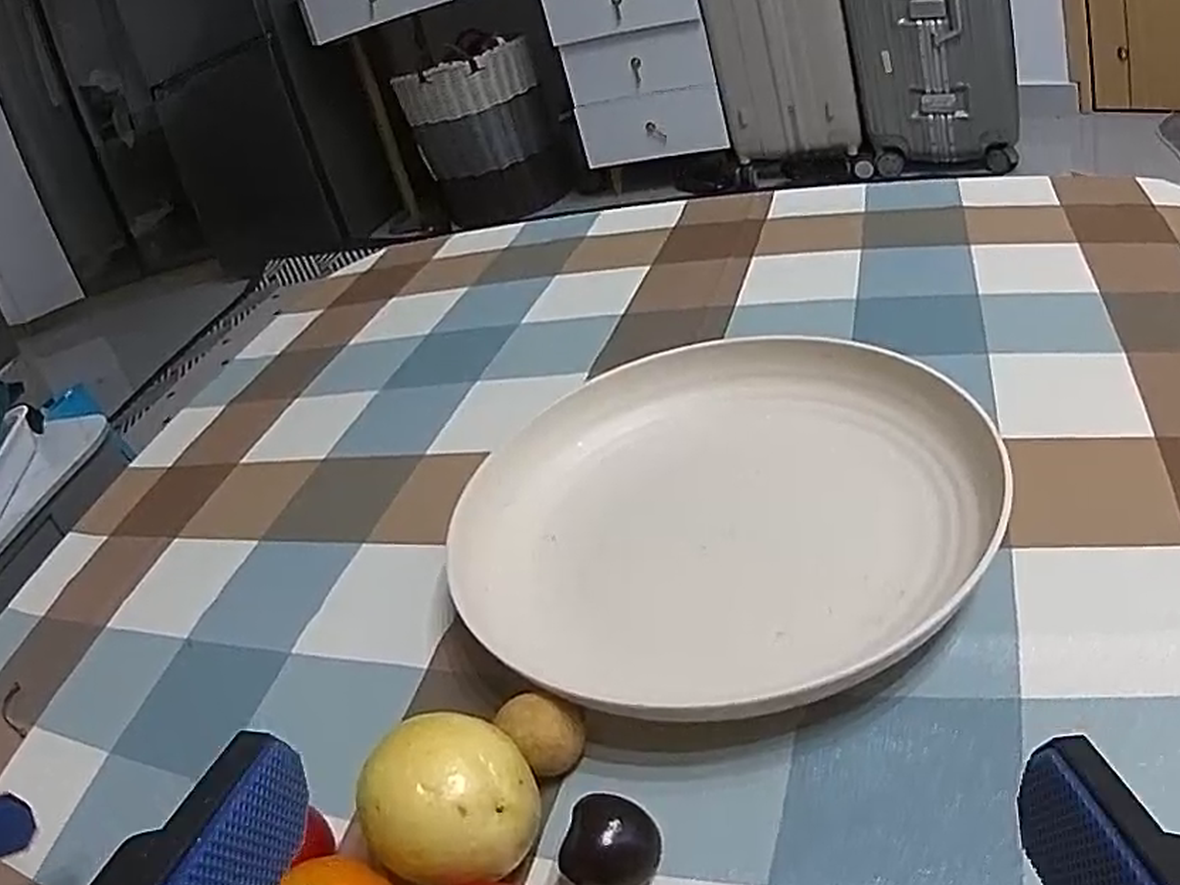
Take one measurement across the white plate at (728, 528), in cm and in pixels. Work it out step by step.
Physical span ≈ 20.3 cm
Edges: (454, 598), (1007, 460)
Span in pixels = √((1007 - 454)² + (598 - 460)²) = 570 px
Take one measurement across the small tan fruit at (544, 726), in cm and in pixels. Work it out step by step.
Physical span ≈ 2.7 cm
Edges: (519, 695), (574, 765)
Span in pixels = √((574 - 519)² + (765 - 695)²) = 89 px
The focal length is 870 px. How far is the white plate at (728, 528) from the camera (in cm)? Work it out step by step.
Distance = focal length × physical span / span in pixels = 870 × 20.3 / 570 = 31.0 cm
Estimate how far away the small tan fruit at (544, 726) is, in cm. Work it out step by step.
Distance = focal length × physical span / span in pixels = 870 × 2.7 / 89 = 26.4 cm
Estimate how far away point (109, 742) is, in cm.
30.6
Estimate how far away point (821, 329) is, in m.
0.447
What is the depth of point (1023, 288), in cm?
44.1
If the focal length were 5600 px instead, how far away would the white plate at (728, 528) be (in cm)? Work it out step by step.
Distance = focal length × physical span / span in pixels = 5600 × 20.3 / 570 = 199.4 cm
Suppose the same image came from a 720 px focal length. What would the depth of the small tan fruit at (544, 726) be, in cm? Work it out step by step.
Distance = focal length × physical span / span in pixels = 720 × 2.7 / 89 = 21.8 cm
